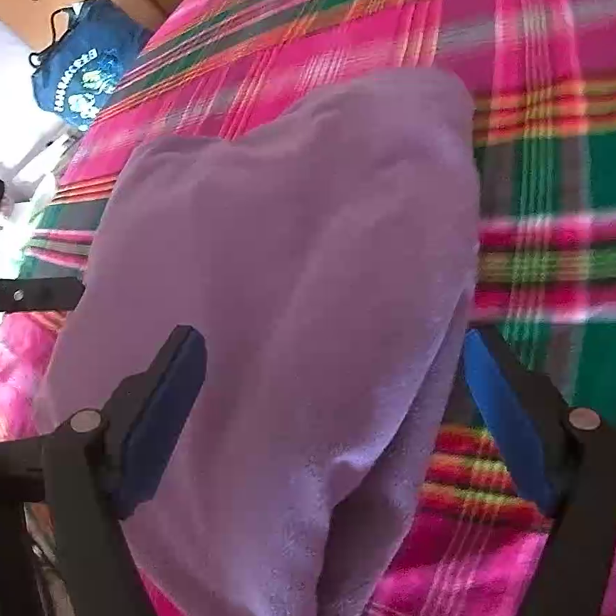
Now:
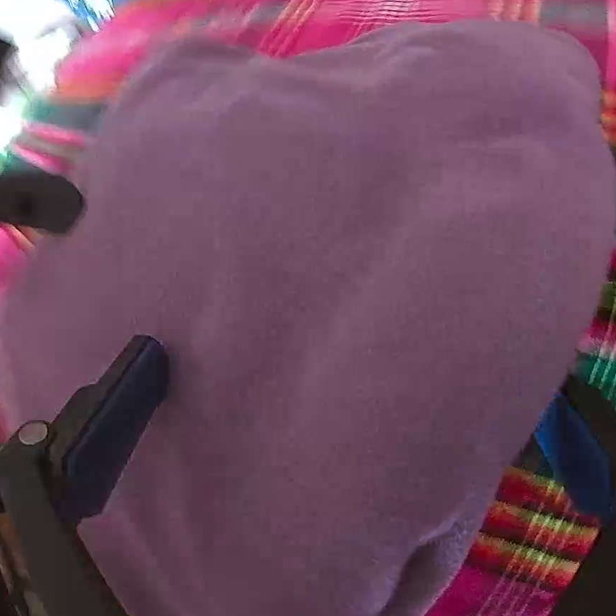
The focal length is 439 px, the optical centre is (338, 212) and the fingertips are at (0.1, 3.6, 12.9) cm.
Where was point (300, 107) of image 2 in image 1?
[243, 180]
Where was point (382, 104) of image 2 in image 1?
[300, 164]
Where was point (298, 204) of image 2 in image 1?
[240, 256]
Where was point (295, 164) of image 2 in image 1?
[236, 227]
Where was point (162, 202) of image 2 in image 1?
[152, 275]
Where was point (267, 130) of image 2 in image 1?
[221, 202]
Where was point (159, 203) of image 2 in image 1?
[150, 276]
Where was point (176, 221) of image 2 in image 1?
[163, 286]
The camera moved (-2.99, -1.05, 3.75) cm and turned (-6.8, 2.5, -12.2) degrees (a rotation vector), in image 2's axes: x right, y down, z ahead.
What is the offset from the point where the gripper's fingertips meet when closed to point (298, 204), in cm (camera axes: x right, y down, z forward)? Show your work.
Same point in image 1: (240, 256)
Lens distortion: small
With the camera's turn undone = (240, 256) rotated by (6.8, -2.5, 12.2) degrees = (218, 180)
Parallax in x = 218 - 298 = -80 px
Pixels from centre = 218 - 338 = -120 px
Depth = (focal length * move right - pixels from centre * move ahead) / parallax = (439 * (-2.99) - (-120) * 3.75) / (-80) = (-1312.61 - (-450)) / (-80) = -862.61 / (-80) = 10.8 cm
Right of the camera = (x - centre x) * depth / focal length = (298 - 338) * 10.8 / 439 = -1.0 cm
Down from the camera = (y - centre y) * depth / focal length = (204 - 212) * 10.8 / 439 = -0.2 cm
Offset = (right, down, depth) - fingertips = (-1.0, -0.2, 10.8) - (0.1, 3.6, 12.9) = (-1.1, -3.8, -2.1) cm
Would closing now pinch that exact spot? no
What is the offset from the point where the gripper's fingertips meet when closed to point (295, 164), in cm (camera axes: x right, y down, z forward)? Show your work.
Same point in image 1: (236, 227)
Lens distortion: small
With the camera's turn undone = (236, 227) rotated by (6.8, -2.5, 12.2) degrees = (220, 151)
Parallax in x = 220 - 295 = -75 px
Pixels from centre = 220 - 338 = -118 px
Depth = (focal length * move right - pixels from centre * move ahead) / parallax = (439 * (-2.99) - (-118) * 3.75) / (-75) = (-1312.61 - (-442.5)) / (-75) = -870.11 / (-75) = 11.6 cm
Right of the camera = (x - centre x) * depth / focal length = (295 - 338) * 11.6 / 439 = -1.1 cm
Down from the camera = (y - centre y) * depth / focal length = (164 - 212) * 11.6 / 439 = -1.3 cm
Offset = (right, down, depth) - fingertips = (-1.1, -1.3, 11.6) - (0.1, 3.6, 12.9) = (-1.2, -4.9, -1.3) cm
Would closing now pinch that exact spot? no
